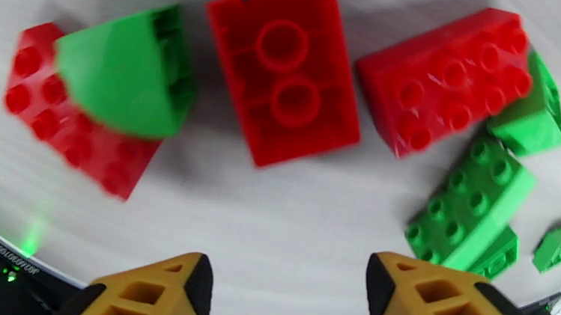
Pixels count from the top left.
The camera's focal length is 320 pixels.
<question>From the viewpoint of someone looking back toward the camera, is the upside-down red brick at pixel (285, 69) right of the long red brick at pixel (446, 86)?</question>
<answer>yes</answer>
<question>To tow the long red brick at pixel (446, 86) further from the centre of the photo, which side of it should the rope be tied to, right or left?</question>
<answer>right</answer>
